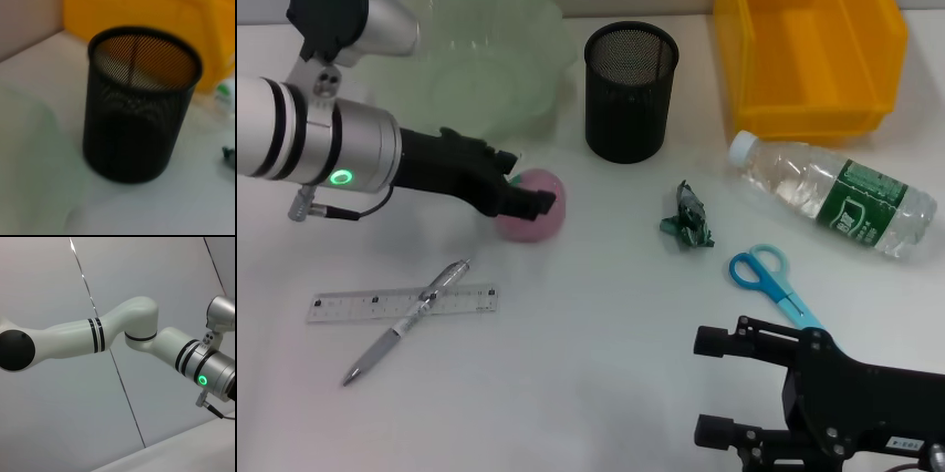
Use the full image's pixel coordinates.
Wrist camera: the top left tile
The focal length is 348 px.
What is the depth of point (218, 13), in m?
0.441
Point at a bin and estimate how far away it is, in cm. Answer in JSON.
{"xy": [174, 8], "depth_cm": 33.6}
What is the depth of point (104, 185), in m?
0.283
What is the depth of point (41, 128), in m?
0.263
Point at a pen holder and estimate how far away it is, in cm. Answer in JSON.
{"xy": [134, 116], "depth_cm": 23.4}
